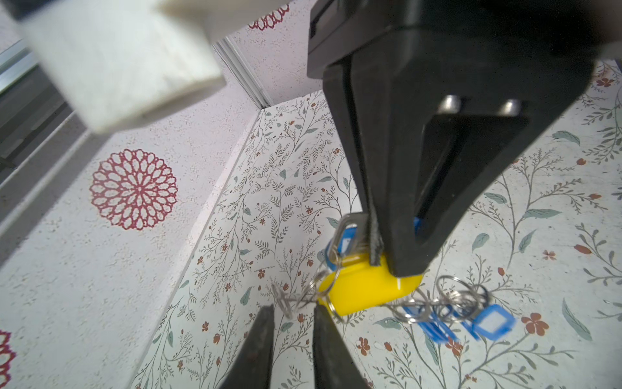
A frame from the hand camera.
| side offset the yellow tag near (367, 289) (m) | right 0.032 |
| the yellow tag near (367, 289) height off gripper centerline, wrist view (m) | up 0.013 |
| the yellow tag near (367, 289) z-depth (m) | 0.091 |
